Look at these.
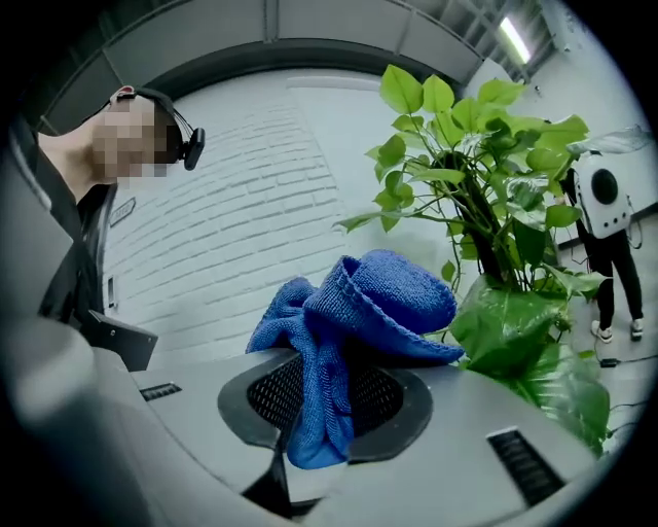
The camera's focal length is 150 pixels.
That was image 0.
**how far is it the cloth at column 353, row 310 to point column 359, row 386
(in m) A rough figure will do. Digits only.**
0.05

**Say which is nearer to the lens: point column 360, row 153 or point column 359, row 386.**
point column 359, row 386

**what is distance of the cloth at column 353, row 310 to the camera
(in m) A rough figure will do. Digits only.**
0.08

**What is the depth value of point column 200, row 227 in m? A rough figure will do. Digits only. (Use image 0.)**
0.53

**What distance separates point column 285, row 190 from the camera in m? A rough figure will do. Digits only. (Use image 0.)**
0.61

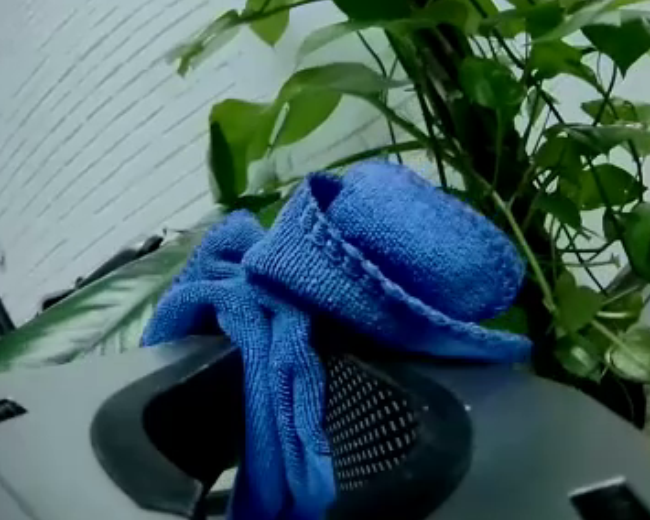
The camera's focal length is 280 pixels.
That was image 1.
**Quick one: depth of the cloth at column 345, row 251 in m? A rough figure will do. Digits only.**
0.08

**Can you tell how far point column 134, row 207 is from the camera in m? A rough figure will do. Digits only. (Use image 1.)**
0.67

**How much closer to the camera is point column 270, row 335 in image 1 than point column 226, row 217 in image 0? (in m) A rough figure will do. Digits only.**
0.46

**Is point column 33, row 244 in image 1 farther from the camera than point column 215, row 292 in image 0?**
yes

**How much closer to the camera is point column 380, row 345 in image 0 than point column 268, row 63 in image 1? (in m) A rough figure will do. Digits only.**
0.49

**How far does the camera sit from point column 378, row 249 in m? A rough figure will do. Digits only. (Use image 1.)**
0.08

